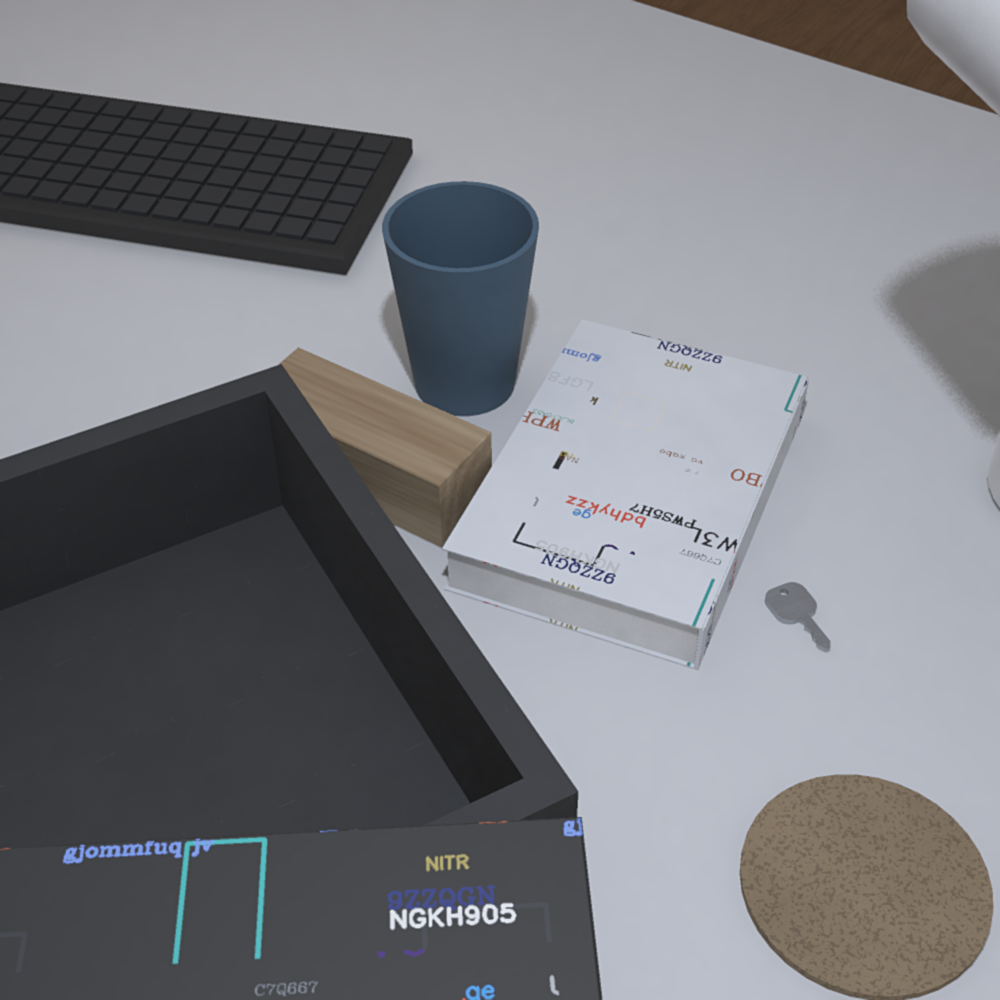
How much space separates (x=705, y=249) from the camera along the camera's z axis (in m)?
0.853

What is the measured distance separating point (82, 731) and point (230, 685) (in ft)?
0.206

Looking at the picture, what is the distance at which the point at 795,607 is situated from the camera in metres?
0.657

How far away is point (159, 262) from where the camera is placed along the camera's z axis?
2.777ft

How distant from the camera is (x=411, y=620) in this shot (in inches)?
22.37

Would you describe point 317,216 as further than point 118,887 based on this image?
Yes

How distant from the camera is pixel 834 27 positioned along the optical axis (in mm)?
2300

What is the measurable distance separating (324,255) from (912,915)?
0.476 meters

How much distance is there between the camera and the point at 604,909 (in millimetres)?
557

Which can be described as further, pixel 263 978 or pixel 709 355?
pixel 709 355

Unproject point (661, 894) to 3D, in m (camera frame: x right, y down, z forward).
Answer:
(0.061, 0.150, 0.561)

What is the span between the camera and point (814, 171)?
91.0 cm

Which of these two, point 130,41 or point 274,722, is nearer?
point 274,722

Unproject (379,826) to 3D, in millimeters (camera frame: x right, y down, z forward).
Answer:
(-47, 128, 579)

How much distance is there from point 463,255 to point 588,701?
0.820 feet

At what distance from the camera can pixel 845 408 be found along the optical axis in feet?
2.479

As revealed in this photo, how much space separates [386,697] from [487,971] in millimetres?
319
